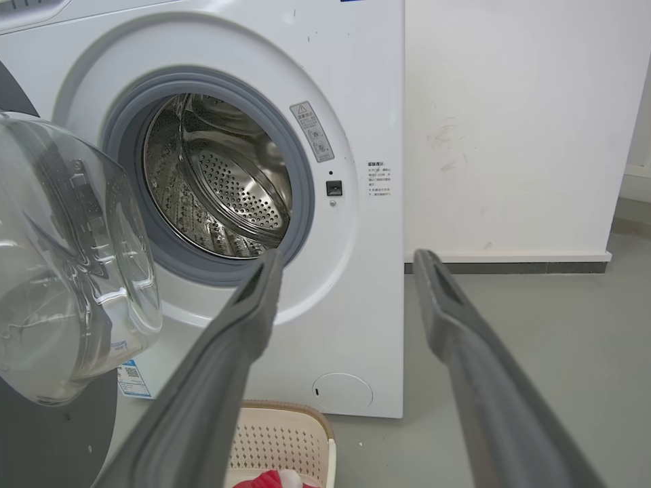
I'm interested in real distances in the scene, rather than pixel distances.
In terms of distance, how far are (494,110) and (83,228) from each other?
3.207ft

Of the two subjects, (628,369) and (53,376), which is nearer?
(53,376)

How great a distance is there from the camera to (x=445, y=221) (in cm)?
105.7

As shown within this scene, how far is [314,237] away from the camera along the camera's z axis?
523 mm

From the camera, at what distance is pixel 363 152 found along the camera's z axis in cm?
43.5

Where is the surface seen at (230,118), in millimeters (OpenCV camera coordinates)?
(-234, -308, 829)

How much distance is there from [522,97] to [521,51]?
11.4 cm

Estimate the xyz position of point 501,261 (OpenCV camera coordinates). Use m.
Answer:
(0.578, 0.060, 1.075)

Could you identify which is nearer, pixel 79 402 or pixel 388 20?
pixel 79 402

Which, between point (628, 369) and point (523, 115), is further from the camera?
point (523, 115)

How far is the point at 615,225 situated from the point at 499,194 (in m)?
0.744

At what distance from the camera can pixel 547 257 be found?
1.037 metres

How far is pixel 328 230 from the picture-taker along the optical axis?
1.682ft

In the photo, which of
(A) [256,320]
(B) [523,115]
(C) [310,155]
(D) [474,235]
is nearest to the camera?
(A) [256,320]

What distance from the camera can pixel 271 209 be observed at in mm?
936

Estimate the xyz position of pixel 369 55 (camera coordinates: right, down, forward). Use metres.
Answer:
(0.051, -0.220, 0.386)

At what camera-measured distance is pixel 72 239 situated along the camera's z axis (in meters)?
0.294

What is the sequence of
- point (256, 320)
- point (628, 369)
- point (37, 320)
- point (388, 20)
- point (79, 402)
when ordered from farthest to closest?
point (628, 369) > point (388, 20) > point (79, 402) > point (37, 320) > point (256, 320)

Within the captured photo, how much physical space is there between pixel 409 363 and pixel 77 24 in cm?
86.3

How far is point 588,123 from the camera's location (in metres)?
0.875

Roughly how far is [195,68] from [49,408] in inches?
16.04

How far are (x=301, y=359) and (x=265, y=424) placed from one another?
0.121 meters

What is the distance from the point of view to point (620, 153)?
0.889m
